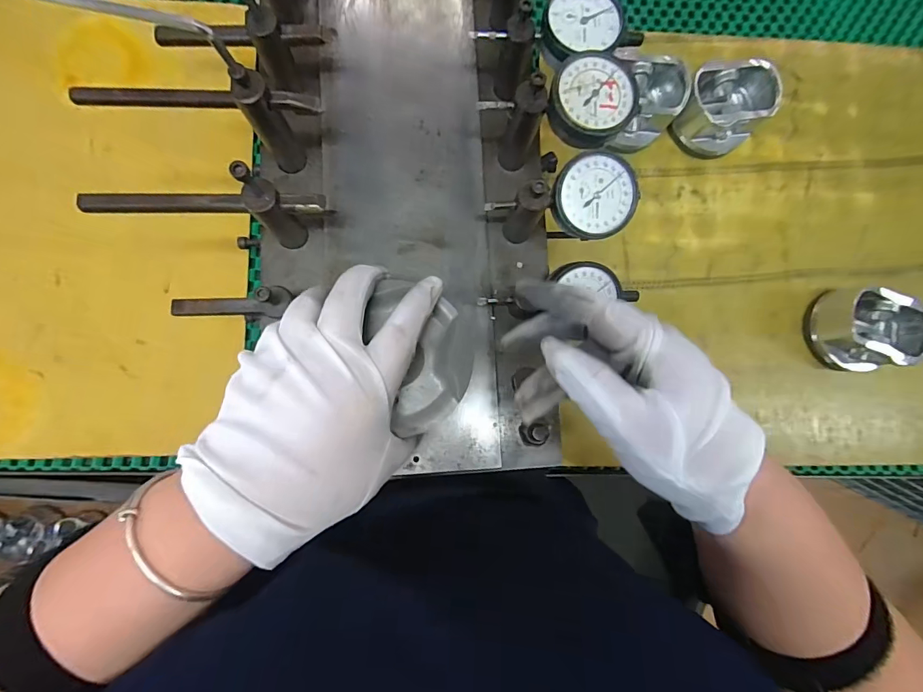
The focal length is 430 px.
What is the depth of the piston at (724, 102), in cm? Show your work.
Edges: (672, 140), (775, 66)
True size ≈ 14.5 cm
Size in pixels = √((775 − 672)² + (140 − 66)²) = 127 px
Depth = focal length × true size ÷ size in pixels = 430 × 14.5 ÷ 127 = 49.1 cm
